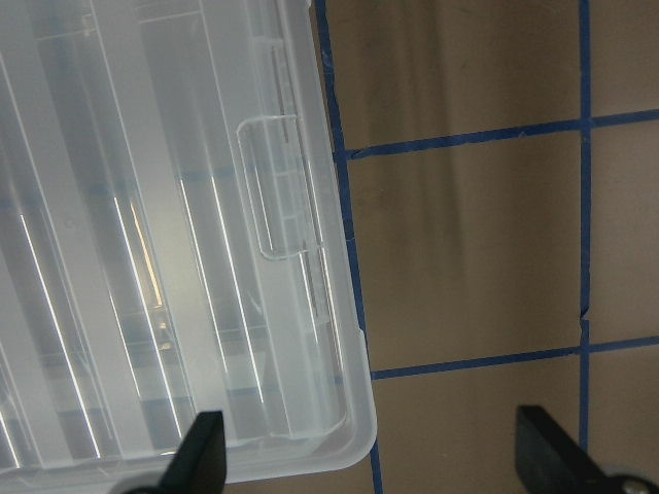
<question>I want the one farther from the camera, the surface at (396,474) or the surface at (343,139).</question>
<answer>surface at (396,474)</answer>
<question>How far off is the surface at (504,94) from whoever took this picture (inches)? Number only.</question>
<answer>17.7</answer>
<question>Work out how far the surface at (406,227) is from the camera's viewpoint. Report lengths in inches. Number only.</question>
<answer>18.9</answer>
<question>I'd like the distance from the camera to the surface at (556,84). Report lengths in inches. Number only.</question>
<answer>17.6</answer>
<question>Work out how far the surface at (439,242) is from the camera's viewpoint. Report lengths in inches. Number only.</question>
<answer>19.1</answer>
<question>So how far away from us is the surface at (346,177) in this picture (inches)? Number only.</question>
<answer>18.4</answer>
